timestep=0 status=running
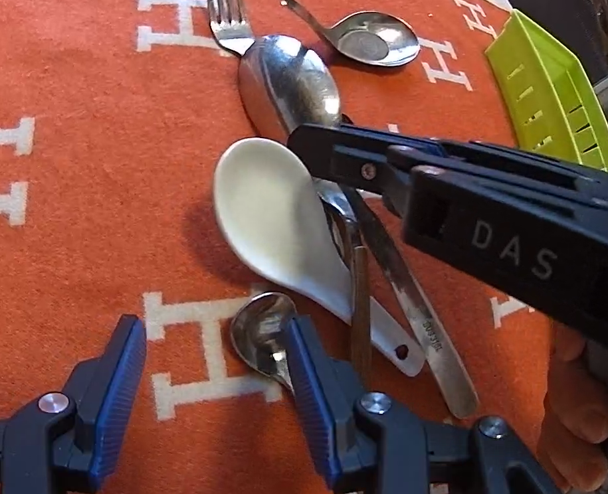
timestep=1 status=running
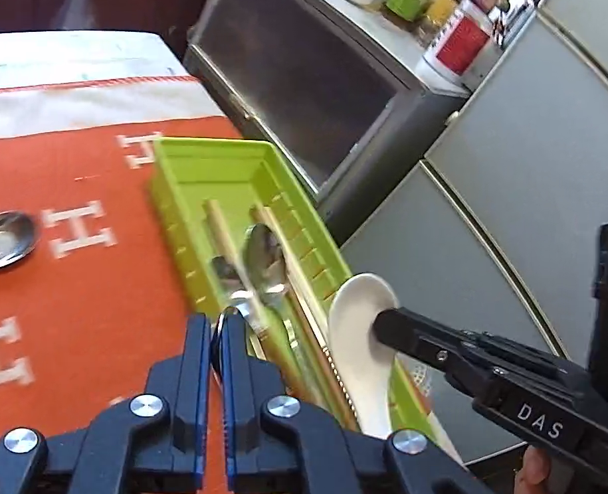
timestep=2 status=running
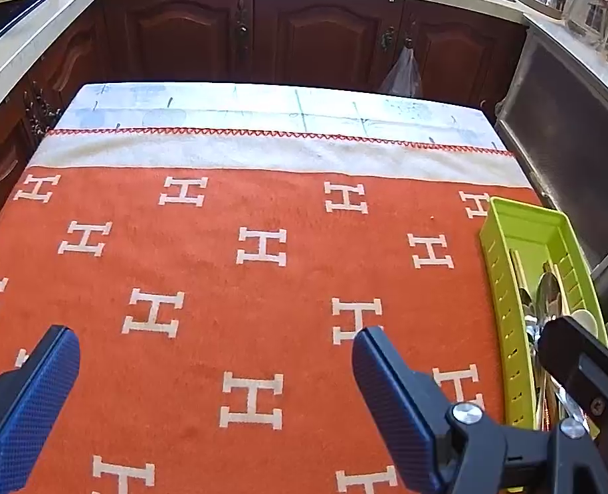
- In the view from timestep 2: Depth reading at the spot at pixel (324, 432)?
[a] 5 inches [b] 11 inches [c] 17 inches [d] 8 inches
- [b] 11 inches
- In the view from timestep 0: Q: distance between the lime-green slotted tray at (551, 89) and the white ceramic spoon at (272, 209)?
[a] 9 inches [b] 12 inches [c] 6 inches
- [a] 9 inches
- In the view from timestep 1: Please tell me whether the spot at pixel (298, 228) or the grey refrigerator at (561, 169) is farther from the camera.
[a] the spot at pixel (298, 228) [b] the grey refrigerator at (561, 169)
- [b] the grey refrigerator at (561, 169)
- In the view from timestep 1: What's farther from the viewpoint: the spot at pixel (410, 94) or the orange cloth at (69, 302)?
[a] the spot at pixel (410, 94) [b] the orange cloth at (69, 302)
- [a] the spot at pixel (410, 94)
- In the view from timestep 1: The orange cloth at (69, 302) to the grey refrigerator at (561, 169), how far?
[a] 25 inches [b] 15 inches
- [a] 25 inches
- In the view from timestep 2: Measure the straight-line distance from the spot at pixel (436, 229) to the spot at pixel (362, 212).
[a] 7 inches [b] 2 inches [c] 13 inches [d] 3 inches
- [d] 3 inches
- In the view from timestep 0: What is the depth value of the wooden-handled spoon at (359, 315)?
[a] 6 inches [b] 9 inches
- [a] 6 inches
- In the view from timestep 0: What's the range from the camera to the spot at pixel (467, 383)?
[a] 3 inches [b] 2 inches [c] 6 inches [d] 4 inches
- [c] 6 inches
